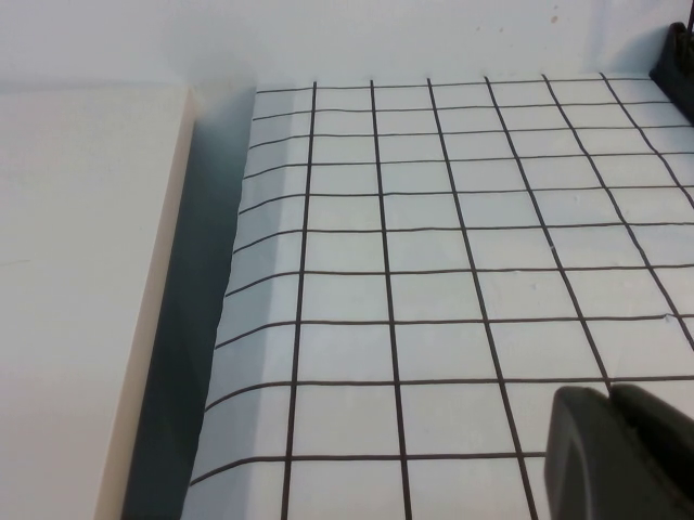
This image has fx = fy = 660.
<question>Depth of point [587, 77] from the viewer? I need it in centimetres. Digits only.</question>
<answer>62.7</answer>
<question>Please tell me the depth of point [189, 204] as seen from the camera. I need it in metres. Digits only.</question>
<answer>0.642</answer>
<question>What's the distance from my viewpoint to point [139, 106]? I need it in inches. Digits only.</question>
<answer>22.3</answer>
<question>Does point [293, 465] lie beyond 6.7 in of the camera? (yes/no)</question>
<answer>yes</answer>
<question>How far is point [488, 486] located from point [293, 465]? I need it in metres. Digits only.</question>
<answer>0.091</answer>
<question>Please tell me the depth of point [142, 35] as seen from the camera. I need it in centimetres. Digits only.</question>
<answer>56.1</answer>
